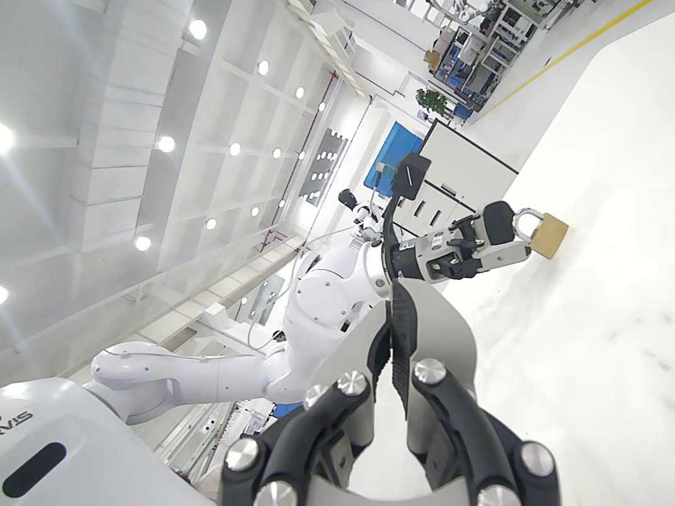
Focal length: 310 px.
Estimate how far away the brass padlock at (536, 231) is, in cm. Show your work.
Physical size ≈ 3.8 cm
Endpoints: (530, 244), (546, 213)
Apparent size = √((546 - 530)² + (244 - 213)²) = 35 px
Depth = focal length · physical size / apparent size = 310 · 3.8 / 35 = 33.7 cm
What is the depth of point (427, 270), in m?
0.34
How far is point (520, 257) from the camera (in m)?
0.33
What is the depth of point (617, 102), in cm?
34.0
